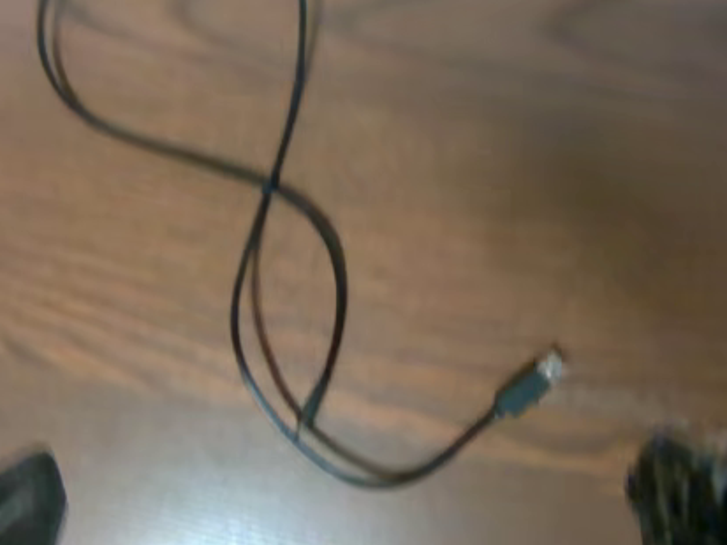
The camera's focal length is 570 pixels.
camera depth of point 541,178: 32.8 cm
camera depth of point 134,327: 32.9 cm
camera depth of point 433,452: 30.5 cm
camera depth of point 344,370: 31.6 cm
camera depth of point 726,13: 33.8 cm
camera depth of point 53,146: 35.3 cm
